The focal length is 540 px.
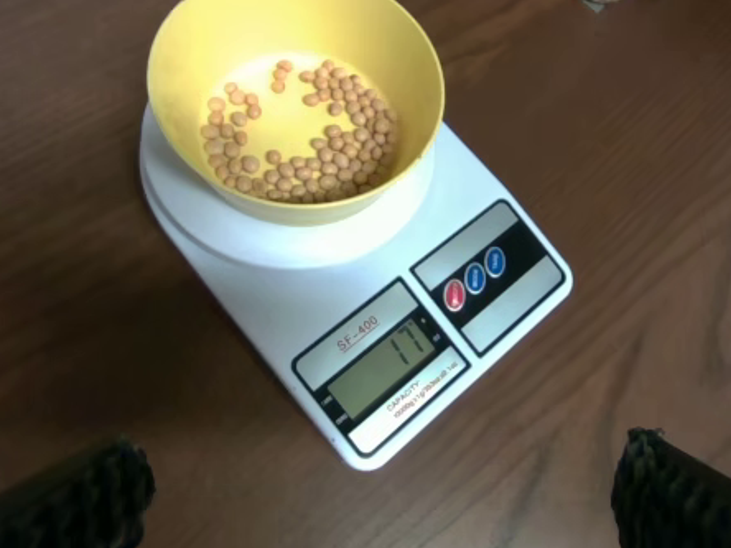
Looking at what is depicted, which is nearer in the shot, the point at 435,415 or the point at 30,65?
the point at 435,415

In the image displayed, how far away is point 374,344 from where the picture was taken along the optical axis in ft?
0.818

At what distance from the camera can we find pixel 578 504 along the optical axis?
0.830ft

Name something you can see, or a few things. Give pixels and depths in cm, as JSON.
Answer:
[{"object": "scale", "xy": [400, 328], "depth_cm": 25.4}, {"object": "bowl", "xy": [295, 83], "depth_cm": 26.7}]

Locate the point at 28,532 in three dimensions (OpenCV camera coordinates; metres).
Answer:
(-0.045, 0.035, 0.073)

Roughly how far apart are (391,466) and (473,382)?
58mm

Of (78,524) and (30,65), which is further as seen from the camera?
(30,65)

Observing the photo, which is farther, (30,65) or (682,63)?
(682,63)

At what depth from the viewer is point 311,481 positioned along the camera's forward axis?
0.245 metres

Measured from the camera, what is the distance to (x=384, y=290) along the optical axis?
257 millimetres

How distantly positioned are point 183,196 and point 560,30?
27.4 centimetres

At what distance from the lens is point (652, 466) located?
0.090 m

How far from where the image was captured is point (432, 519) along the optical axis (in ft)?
0.801

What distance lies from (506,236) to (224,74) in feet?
0.525

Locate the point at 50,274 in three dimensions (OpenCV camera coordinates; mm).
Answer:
(-153, 0, 264)

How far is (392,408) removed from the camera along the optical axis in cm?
24.3

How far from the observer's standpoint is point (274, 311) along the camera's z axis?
0.247 m

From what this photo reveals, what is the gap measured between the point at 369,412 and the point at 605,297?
150 millimetres
